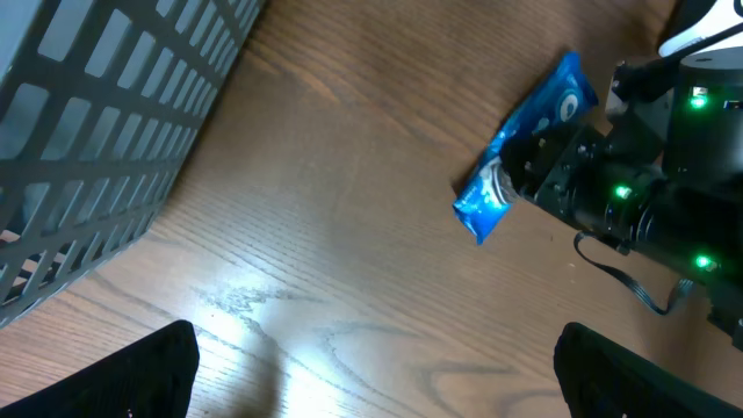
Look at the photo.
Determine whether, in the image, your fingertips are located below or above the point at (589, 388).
Above
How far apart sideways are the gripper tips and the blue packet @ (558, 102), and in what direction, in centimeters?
Right 17.2 centimeters
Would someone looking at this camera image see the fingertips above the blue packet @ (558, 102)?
No
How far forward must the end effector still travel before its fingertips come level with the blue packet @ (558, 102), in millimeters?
286 millimeters
